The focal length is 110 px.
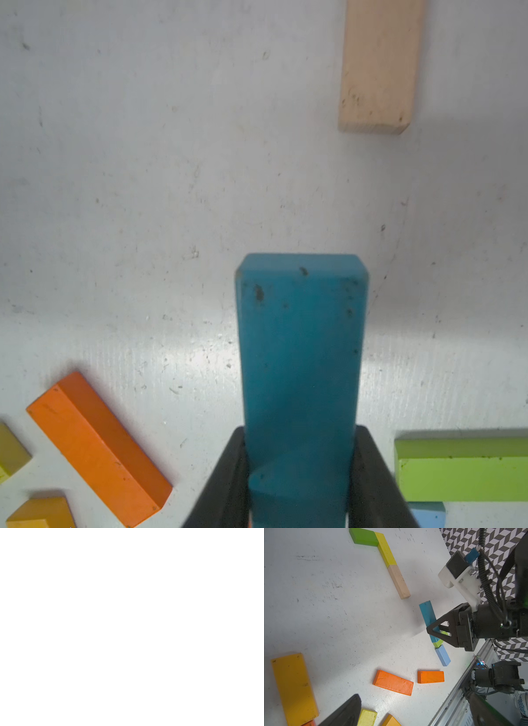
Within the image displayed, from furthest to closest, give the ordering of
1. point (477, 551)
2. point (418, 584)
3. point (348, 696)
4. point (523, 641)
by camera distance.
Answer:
point (523, 641) > point (418, 584) > point (348, 696) > point (477, 551)

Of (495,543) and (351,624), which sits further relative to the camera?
(495,543)

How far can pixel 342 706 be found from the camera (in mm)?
77

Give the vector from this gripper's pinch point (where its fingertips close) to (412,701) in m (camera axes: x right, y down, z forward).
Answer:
(0.028, 0.111, 0.163)

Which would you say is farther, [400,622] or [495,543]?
[495,543]

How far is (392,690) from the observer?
0.747 ft

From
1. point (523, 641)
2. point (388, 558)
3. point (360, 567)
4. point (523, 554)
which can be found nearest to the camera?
point (523, 554)

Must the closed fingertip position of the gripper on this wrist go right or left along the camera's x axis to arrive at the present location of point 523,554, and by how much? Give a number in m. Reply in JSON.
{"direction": "right", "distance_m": 0.106}

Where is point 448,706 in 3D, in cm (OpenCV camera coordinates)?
(15.5, 22.0, 30.1)

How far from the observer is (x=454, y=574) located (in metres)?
0.175

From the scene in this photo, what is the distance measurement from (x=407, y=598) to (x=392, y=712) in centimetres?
27.5

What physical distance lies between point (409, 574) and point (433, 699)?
362 mm

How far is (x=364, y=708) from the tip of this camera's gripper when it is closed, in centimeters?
15.9

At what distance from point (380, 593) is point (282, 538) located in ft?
0.587

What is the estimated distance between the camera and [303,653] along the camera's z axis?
191 millimetres

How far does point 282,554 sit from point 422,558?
0.392 m

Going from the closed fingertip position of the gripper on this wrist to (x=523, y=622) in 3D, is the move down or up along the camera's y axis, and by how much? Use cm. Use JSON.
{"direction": "up", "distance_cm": 6.2}

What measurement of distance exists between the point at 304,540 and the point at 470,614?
327 millimetres

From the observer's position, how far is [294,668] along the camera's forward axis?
174 mm

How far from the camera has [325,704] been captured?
184 mm

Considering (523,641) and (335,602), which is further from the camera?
(523,641)

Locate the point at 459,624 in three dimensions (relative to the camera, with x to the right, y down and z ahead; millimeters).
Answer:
(109, -5, 178)

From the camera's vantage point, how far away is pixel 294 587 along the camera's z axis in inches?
8.34

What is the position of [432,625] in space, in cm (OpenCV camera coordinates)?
(8.0, -0.2, 23.3)

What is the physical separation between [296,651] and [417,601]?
0.300 meters

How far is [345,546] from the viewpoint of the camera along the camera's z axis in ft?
0.927

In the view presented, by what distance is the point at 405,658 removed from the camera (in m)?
0.277
